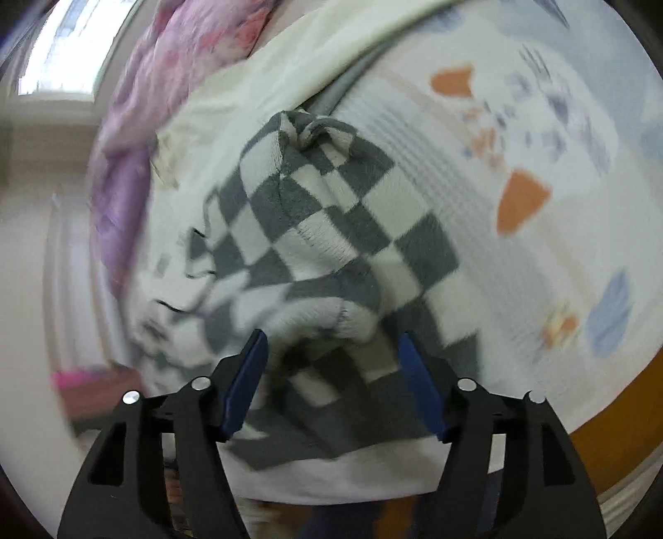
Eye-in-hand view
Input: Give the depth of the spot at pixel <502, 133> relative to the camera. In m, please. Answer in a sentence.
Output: I'd say 0.16m.
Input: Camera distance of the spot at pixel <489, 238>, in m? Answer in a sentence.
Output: That's 0.18m.
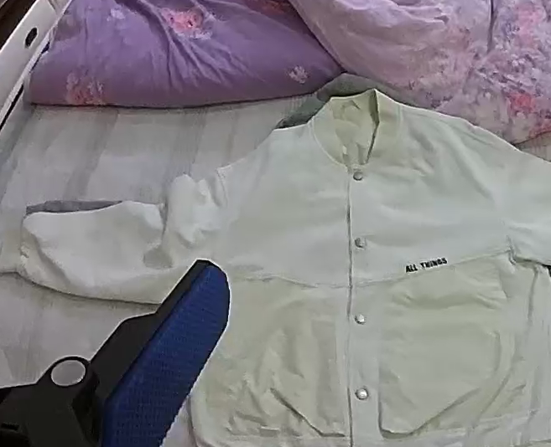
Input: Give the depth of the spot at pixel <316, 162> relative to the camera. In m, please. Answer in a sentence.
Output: I'd say 0.87m.
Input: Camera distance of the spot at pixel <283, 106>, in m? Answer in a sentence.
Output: That's 0.99m.
